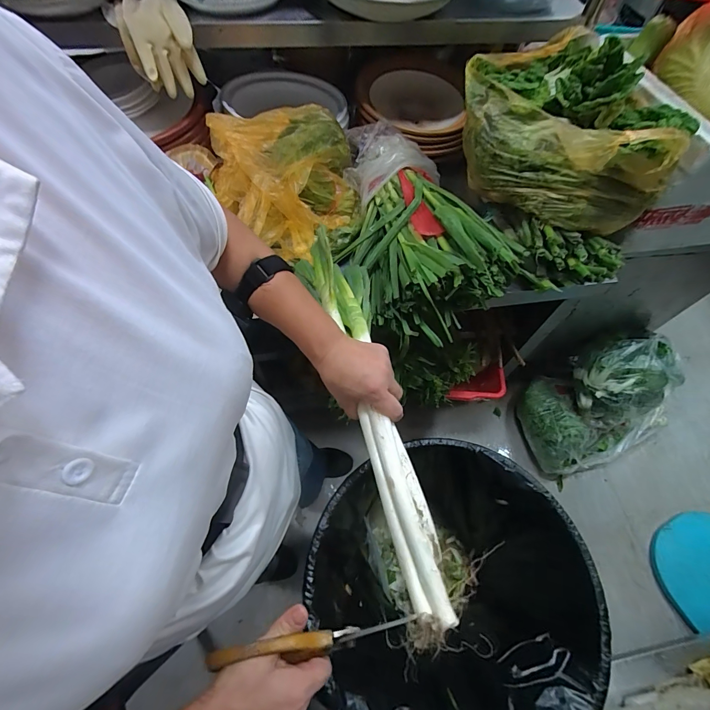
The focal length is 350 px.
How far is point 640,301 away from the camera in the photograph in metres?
1.18

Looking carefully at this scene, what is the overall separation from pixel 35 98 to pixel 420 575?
0.44 metres

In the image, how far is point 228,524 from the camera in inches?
13.13

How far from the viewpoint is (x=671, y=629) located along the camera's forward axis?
1.22 meters

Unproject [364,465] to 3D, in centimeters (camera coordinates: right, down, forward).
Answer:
(1.8, 20.5, 65.4)

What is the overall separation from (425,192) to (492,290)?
252 millimetres

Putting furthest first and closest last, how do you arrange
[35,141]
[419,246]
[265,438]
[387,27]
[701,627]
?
[701,627], [387,27], [419,246], [265,438], [35,141]

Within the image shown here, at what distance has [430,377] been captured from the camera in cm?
98.7

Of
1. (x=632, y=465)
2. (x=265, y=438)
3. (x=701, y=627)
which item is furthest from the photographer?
(x=632, y=465)

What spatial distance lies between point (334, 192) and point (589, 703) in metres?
0.97

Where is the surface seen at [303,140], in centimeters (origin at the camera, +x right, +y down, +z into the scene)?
(-10.5, -43.5, 71.6)

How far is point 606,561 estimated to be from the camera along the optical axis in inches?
52.08

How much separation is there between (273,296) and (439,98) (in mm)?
918

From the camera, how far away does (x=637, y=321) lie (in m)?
1.33

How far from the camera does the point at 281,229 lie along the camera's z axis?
0.71 metres

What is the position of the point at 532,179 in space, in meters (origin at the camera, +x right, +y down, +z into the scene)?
(0.356, -0.351, 0.708)

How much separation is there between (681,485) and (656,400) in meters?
0.49

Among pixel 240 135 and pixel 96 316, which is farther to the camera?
pixel 240 135

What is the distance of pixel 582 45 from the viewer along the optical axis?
0.70 m

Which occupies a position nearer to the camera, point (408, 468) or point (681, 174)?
point (408, 468)

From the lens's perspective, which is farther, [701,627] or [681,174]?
[701,627]

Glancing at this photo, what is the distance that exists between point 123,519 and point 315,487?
1227 millimetres

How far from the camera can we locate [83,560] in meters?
0.17
